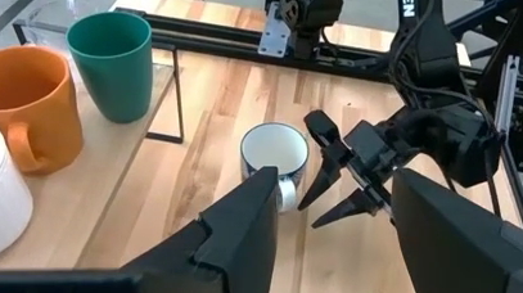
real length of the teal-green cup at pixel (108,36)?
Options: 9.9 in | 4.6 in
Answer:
4.6 in
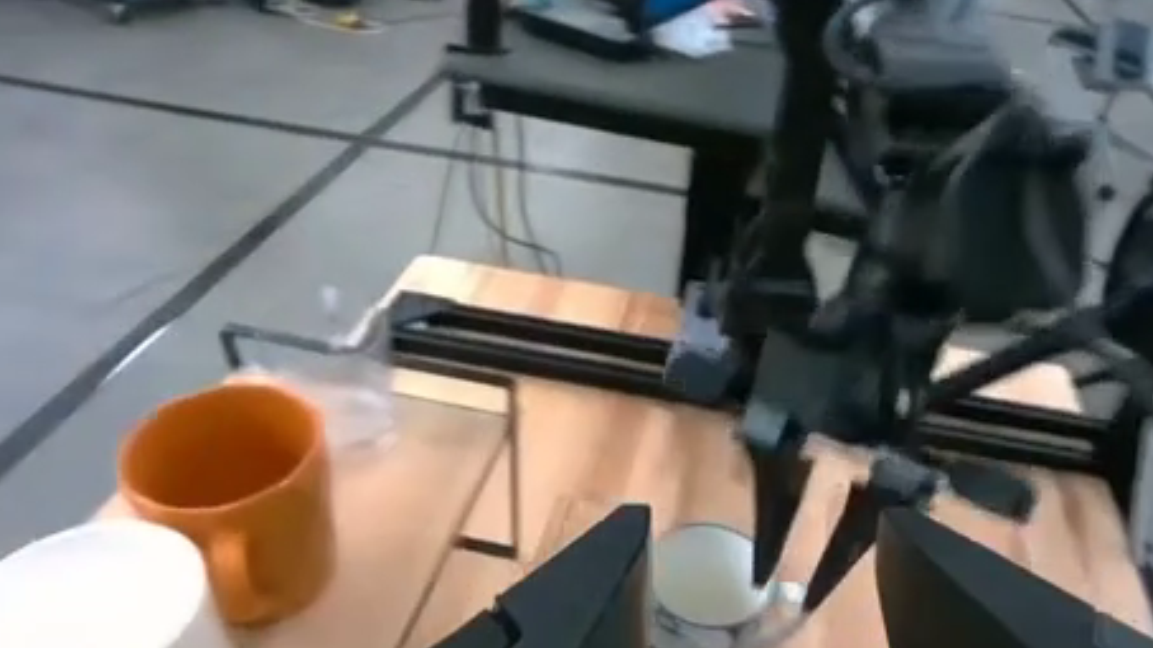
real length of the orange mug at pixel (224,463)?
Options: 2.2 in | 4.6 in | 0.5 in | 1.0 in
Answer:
4.6 in
